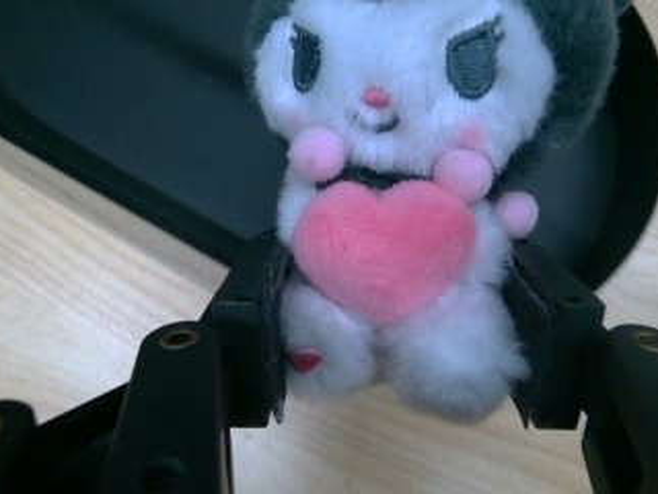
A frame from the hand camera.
Operator: Depth of the spot at 397,443 minus depth of the spot at 434,60 (inches)?
Robot: 3.7 inches
Operator: the depth at the spot at 601,110 (inches)?
Robot: 6.6 inches
Operator: Quick one: the spot at 430,330 or the spot at 25,235, which is farther out from the camera?
Robot: the spot at 25,235
Operator: How far away does the spot at 190,190 sit from the point where this was shot (inches)?
Robot: 7.0 inches
